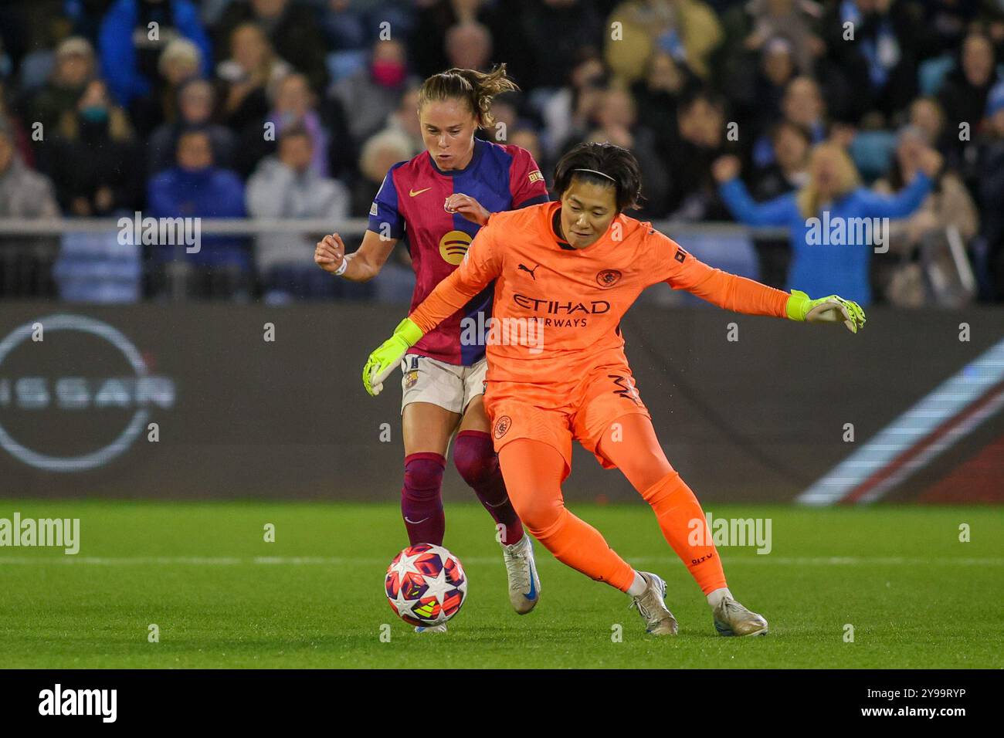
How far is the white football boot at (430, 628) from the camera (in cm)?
652.3
